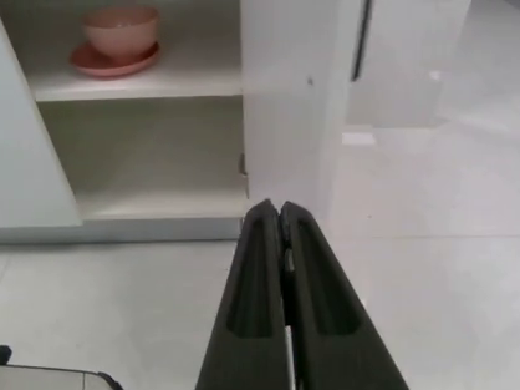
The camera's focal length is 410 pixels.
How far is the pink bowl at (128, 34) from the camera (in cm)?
72.8
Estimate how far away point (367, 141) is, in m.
1.26
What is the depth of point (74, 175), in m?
0.98
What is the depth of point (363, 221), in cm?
103.0
